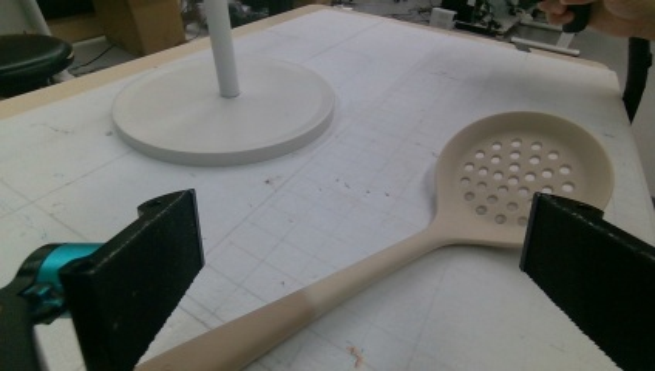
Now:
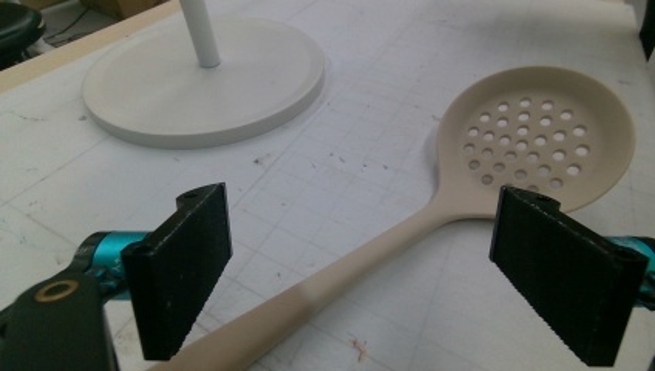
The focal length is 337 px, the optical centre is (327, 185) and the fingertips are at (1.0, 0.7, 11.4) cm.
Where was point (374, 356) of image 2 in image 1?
[370, 363]
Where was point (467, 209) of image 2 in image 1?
[462, 235]
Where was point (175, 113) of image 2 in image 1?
[195, 134]
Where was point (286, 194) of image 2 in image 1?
[293, 212]
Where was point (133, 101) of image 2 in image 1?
[157, 121]
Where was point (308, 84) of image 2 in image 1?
[318, 118]
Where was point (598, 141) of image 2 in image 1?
[582, 179]
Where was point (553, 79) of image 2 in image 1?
[542, 124]
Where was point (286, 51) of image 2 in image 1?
[300, 89]
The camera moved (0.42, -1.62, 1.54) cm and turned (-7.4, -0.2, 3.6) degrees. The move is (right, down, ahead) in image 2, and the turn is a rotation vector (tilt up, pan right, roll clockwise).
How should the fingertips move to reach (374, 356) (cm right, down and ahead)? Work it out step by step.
Match in image 1: (370, 363)
Lens distortion: small
With the camera's turn undone = (370, 363) rotated by (7.4, 0.2, -3.6) degrees = (378, 308)
Shift in y = 308 − 356 = -48 px
Pixels from centre = 308 − 185 = 123 px
Depth = (focal length × move down − pixels from centre × move ahead) / shift = (337 × (-1.62) − 123 × 1.54) / (-48) = (-545.94 − 189.42) / (-48) = -735.36 / (-48) = 15.3 cm
Right of the camera = (x − centre x) × depth / focal length = (374 − 327) × 15.3 / 337 = 2.1 cm
Down from the camera = (y − centre y) × depth / focal length = (356 − 185) × 15.3 / 337 = 7.8 cm
Offset = (right, down, depth) − fingertips = (2.1, 7.8, 15.3) − (1.0, 0.7, 11.4) = (1.1, 7.1, 3.9) cm
Between the fingers? no
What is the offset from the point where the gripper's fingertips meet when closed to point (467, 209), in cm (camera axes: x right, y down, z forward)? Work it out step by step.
Match in image 1: (462, 235)
Lens distortion: small
With the camera's turn undone = (462, 235) rotated by (7.4, 0.2, -3.6) degrees = (464, 183)
Shift in y = 183 − 209 = -26 px
Pixels from centre = 183 − 185 = -2 px
Depth = (focal length × move down − pixels from centre × move ahead) / shift = (337 × (-1.62) − (-2) × 1.54) / (-26) = (-545.94 − (-3.08)) / (-26) = -542.86 / (-26) = 20.9 cm
Right of the camera = (x − centre x) × depth / focal length = (467 − 327) × 20.9 / 337 = 8.7 cm
Down from the camera = (y − centre y) × depth / focal length = (209 − 185) × 20.9 / 337 = 1.5 cm
Offset = (right, down, depth) − fingertips = (8.7, 1.5, 20.9) − (1.0, 0.7, 11.4) = (7.7, 0.8, 9.5) cm
Between the fingers? no
